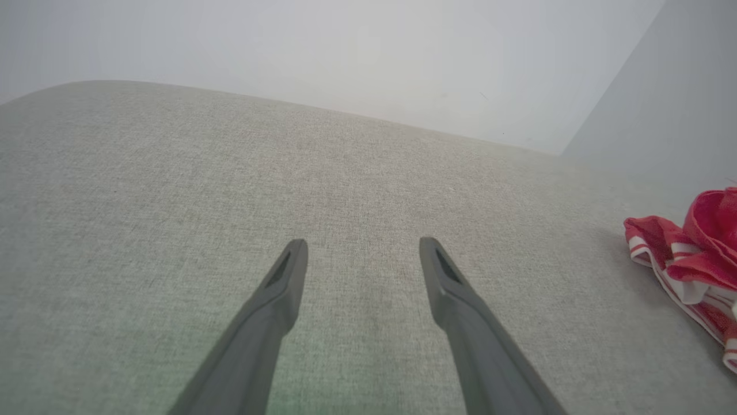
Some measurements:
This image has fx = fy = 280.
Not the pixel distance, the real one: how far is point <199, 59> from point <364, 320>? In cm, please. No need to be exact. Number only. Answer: 56
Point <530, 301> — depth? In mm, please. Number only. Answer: 172
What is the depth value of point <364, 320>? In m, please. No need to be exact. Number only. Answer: 0.14
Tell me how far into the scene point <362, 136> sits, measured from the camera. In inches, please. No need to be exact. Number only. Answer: 12
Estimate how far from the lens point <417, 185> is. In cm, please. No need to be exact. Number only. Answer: 24
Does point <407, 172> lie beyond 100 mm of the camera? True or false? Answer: true
